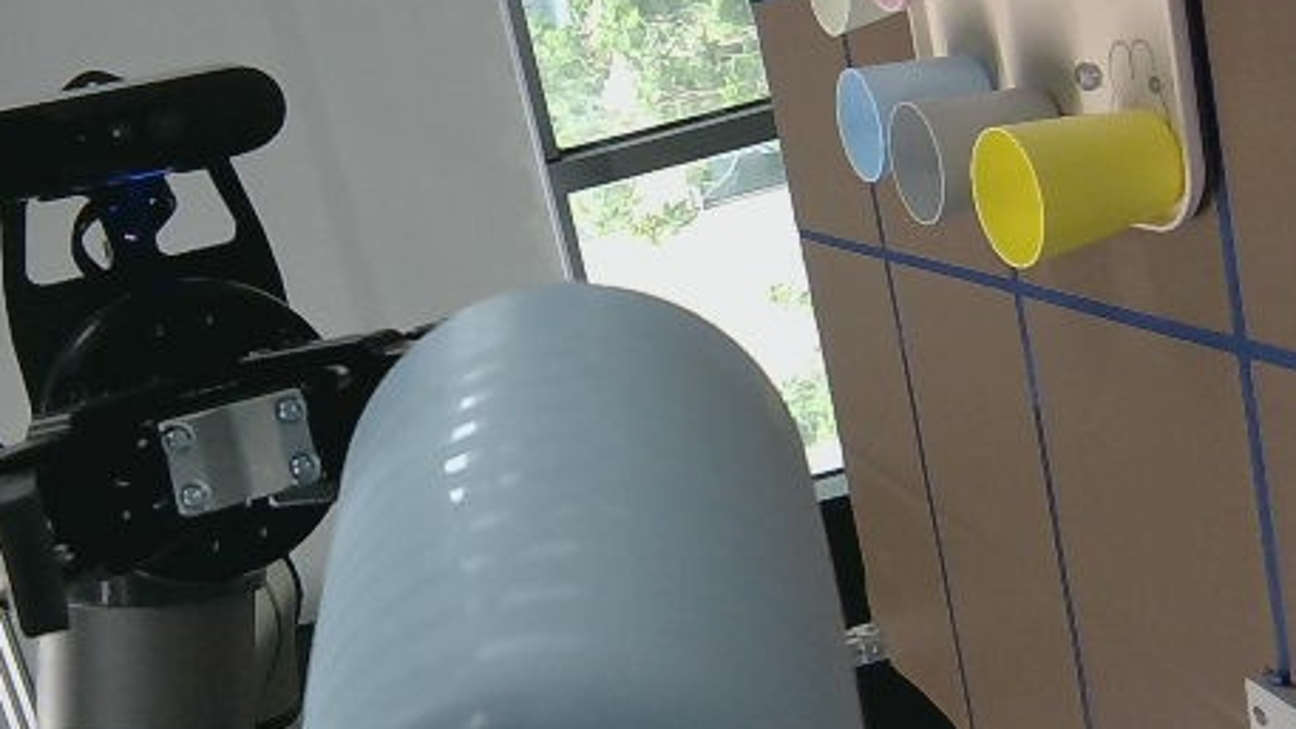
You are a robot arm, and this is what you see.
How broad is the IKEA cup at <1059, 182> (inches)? 2.6 inches.
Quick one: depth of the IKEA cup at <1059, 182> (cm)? 65.6 centimeters.
